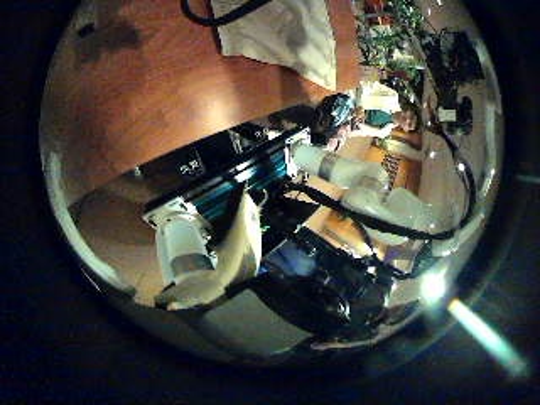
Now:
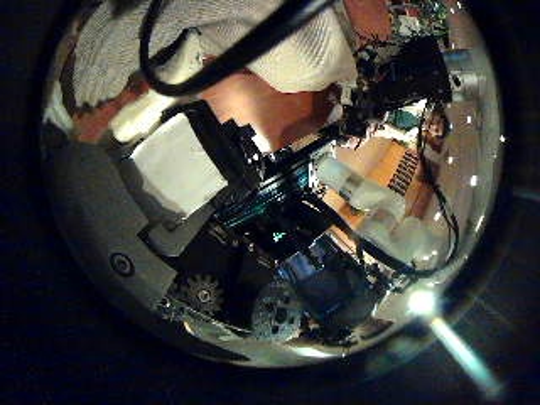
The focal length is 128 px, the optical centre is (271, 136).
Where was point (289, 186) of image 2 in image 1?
[267, 174]
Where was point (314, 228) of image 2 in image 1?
[299, 215]
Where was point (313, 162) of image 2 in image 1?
[288, 148]
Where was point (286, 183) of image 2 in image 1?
[263, 169]
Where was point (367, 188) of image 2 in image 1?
[345, 163]
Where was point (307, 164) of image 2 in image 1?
[283, 149]
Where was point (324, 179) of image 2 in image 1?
[302, 164]
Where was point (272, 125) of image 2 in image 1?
[244, 95]
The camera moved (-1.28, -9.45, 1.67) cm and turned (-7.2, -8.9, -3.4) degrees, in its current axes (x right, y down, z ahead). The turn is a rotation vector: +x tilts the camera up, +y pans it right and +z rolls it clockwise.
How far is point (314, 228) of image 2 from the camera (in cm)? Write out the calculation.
Match in image 1: (299, 215)
Lens distortion: too large to triangulate
Depth by eye ≈ 35.1 cm
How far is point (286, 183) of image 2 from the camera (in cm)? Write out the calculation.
Match in image 1: (263, 169)
Lens distortion: small
With the camera's turn undone = (263, 169) rotated by (7.2, 8.9, 3.4) degrees = (281, 152)
Shift in y = 152 − 183 = -31 px
Pixels from centre = 152 − 136 = 16 px
Depth = (focal length × move down − pixels from centre × move ahead) ÷ shift = (128 × (-9.45) − 16 × 1.67) ÷ (-31) = (-1209.6 − 26.72) ÷ (-31) = -1236.32 ÷ (-31) = 39.9 cm
